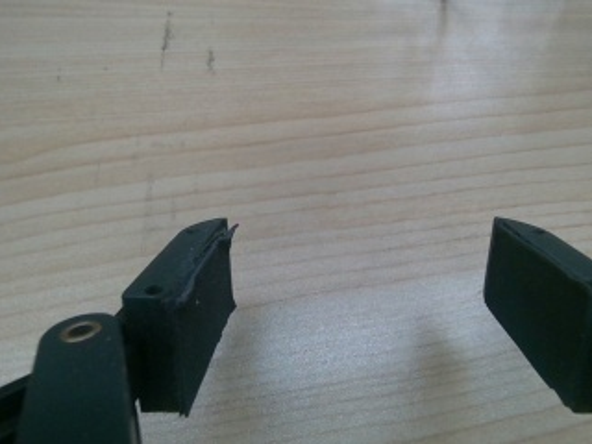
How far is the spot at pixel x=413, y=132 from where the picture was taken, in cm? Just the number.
16.4
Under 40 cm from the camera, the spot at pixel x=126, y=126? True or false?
true
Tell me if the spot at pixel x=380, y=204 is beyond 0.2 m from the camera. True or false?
false
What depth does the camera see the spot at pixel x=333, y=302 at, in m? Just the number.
0.129
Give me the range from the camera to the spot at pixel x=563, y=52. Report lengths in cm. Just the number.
18.9
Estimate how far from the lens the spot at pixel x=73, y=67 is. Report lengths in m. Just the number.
0.182
